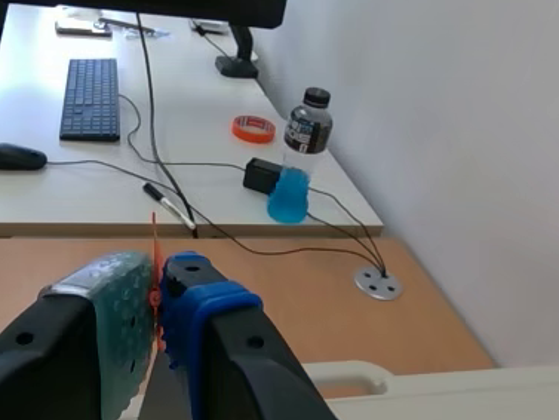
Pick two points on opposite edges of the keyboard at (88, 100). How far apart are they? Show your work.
Real size ≈ 11.0 cm
Edge pixels: (64, 100), (117, 100)
Apparent size = 117 − 64 = 53 px
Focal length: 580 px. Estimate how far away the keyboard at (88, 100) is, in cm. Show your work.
Distance = focal length × real size ÷ apparent size = 580 × 11.0 ÷ 53 = 120.4 cm
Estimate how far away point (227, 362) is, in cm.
8.9
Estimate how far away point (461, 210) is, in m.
0.87
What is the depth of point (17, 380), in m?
0.08
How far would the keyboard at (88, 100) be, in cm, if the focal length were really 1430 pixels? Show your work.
Distance = focal length × real size ÷ apparent size = 1430 × 11.0 ÷ 53 = 296.8 cm
